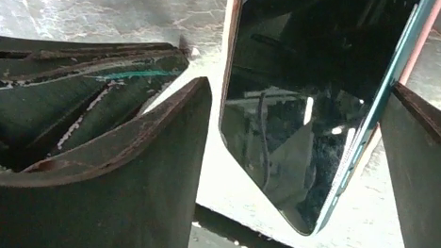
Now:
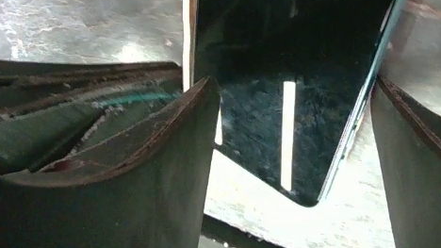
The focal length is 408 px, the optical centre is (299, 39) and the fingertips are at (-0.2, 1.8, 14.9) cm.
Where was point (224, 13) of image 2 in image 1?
[254, 27]
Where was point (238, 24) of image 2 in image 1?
[268, 36]
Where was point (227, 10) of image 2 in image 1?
[256, 25]
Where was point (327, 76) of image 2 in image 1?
[341, 88]
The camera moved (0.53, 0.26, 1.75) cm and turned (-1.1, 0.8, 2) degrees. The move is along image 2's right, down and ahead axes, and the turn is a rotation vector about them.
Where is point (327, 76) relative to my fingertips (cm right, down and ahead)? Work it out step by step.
Same point in image 1: (341, 88)
Lens distortion: small
Corrected for the turn = (341, 88) rotated by (1.1, -0.8, -2) degrees = (337, 79)
Parallax in x = 337 - 327 = 10 px
Pixels from centre = 337 - 299 = 38 px
Depth = (focal length * move right - pixels from centre * move ahead) / parallax = (408 * 0.53 - 38 * 1.75) / 10 = (216.24 - 66.5) / 10 = 149.74 / 10 = 15.0 cm
Right of the camera = (x - centre x) * depth / focal length = (327 - 299) * 15.0 / 408 = 1.0 cm
Down from the camera = (y - centre y) * depth / focal length = (76 - 39) * 15.0 / 408 = 1.4 cm
From the fingertips = (right, down, depth) - fingertips = (1.0, 1.4, 15.0) - (-0.2, 1.8, 14.9) = (1.2, -0.4, 0.1) cm
Is that point where the fingertips would close? yes
